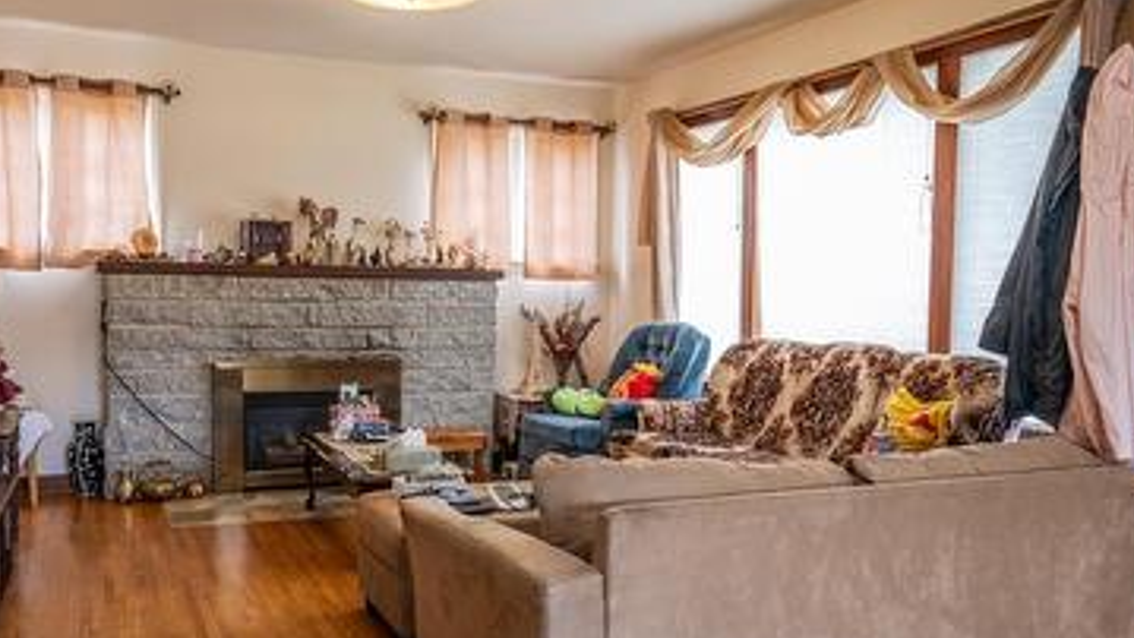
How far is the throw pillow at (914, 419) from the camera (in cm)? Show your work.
Endpoints: (881, 420), (952, 420)
Real size ≈ 27.0 cm
Size in the image = 952 - 881 = 71 px
Focal length ≈ 1020 px
Depth = focal length × real size / size in the image = 1020 × 27.0 / 71 = 387.9 cm
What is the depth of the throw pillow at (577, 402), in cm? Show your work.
Endpoints: (548, 399), (606, 404)
Real size ≈ 32.6 cm
Size in the image = √((606 - 548)² + (404 - 399)²) = 58 px
Depth = focal length × real size / size in the image = 1020 × 32.6 / 58 = 573.3 cm
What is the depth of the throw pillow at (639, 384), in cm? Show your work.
Endpoints: (610, 387), (660, 387)
Real size ≈ 28.1 cm
Size in the image = 660 - 610 = 50 px
Depth = focal length × real size / size in the image = 1020 × 28.1 / 50 = 573.2 cm
